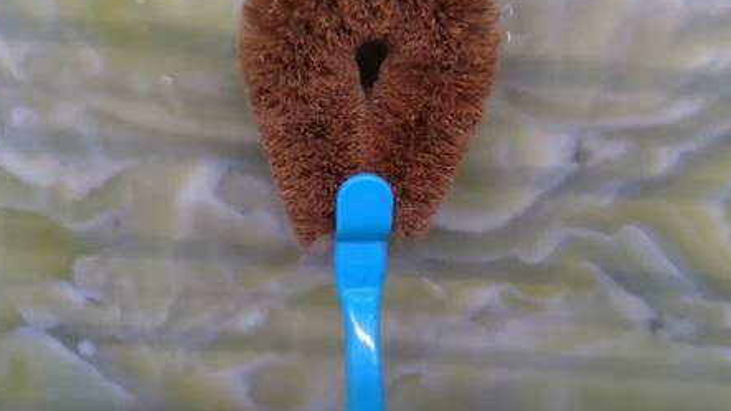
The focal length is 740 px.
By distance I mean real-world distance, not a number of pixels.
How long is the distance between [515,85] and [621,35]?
39 mm

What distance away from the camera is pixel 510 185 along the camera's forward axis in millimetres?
277

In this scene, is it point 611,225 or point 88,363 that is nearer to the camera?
point 611,225

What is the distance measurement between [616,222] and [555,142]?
0.135ft

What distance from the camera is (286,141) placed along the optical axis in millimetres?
203

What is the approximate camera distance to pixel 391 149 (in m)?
0.204

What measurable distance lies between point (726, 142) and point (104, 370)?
258 millimetres

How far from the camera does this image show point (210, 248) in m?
0.288

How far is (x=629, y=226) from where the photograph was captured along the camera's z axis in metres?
0.283

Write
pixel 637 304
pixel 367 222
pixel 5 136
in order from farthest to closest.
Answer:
1. pixel 637 304
2. pixel 5 136
3. pixel 367 222

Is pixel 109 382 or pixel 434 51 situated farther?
pixel 109 382

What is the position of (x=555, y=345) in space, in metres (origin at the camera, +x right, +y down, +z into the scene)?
(0.078, 0.058, 0.304)

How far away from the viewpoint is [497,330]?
0.301 metres

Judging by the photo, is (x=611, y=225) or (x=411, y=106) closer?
(x=411, y=106)

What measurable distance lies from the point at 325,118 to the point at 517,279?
127mm

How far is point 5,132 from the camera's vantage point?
271mm

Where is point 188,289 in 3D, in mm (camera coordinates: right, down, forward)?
(-69, 33, 294)

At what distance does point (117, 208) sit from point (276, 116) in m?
0.109

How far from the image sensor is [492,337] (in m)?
0.302

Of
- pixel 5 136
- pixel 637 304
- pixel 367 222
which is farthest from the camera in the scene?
pixel 637 304

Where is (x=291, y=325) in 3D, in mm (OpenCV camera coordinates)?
(-30, 49, 300)

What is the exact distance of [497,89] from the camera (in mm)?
264

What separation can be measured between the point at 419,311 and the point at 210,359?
0.291ft
